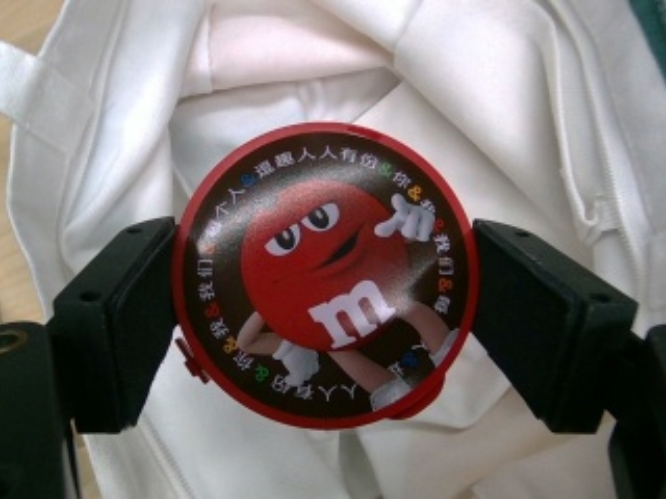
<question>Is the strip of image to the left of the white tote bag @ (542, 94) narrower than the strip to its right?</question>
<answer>no</answer>
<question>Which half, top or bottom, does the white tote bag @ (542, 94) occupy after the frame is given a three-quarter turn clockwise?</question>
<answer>top</answer>
